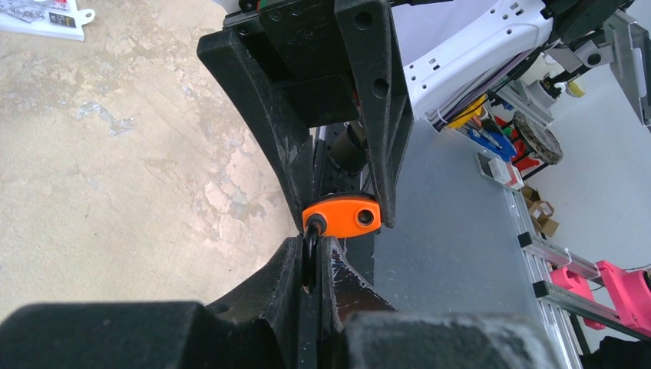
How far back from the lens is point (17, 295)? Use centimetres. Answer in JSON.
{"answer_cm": 26.4}

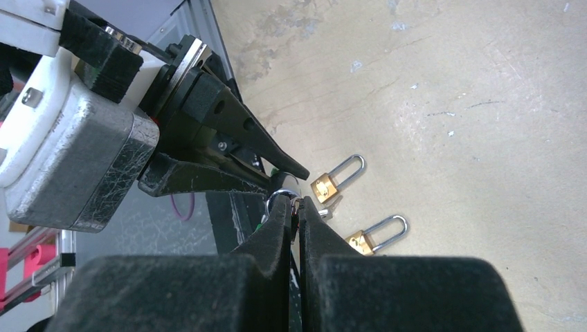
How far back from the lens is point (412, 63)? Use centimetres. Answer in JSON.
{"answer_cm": 35.5}

